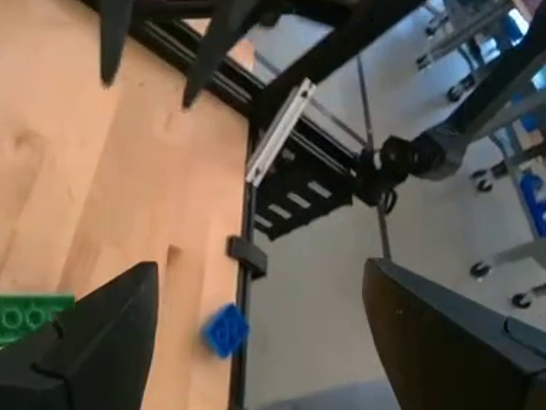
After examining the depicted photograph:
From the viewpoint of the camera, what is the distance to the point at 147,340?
9.3 cm

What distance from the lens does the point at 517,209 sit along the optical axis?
4039 millimetres

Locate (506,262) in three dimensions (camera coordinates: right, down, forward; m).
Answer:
(1.509, 0.373, 3.247)

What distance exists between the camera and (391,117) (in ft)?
11.44

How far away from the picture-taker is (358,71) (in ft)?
11.34

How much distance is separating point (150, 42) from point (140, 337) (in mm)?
536

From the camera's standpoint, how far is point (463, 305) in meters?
0.08

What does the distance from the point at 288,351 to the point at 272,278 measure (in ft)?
0.90

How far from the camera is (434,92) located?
457.6 cm

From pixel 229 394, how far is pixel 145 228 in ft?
0.57

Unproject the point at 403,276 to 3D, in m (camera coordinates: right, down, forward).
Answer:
(0.025, 0.014, 0.096)

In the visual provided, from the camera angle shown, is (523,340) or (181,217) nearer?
(523,340)

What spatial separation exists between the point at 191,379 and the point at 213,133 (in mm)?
302

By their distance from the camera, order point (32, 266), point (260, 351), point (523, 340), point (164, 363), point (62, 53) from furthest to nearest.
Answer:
1. point (260, 351)
2. point (62, 53)
3. point (164, 363)
4. point (32, 266)
5. point (523, 340)

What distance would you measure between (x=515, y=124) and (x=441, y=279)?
1.74m

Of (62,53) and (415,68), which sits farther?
(415,68)

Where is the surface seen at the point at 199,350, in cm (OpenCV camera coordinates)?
(-7.0, 13.4, 42.9)

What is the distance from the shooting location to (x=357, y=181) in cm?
76.8

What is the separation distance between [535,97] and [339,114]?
5.462ft

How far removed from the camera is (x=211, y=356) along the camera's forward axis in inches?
17.22

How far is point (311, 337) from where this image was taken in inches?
71.58

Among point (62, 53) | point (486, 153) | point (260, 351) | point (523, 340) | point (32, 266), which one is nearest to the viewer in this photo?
point (523, 340)
